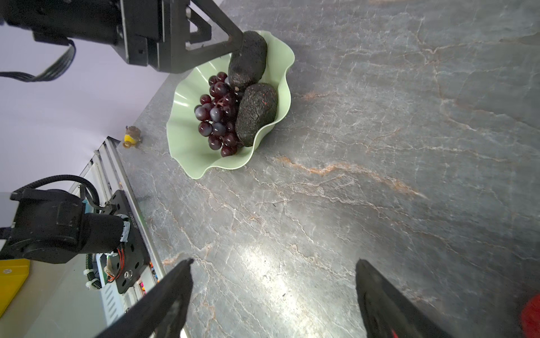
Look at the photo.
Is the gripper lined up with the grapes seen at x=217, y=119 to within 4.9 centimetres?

No

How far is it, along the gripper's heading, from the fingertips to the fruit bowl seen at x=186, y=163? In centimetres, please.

~18.3 centimetres

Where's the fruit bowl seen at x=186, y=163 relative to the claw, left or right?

Left

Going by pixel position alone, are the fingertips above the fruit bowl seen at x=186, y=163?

No

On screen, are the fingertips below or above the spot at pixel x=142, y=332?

Above

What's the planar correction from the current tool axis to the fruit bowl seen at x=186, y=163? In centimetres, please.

Left by 12.0 centimetres, down by 3.7 centimetres

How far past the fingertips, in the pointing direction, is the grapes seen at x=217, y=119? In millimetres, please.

~202 millimetres

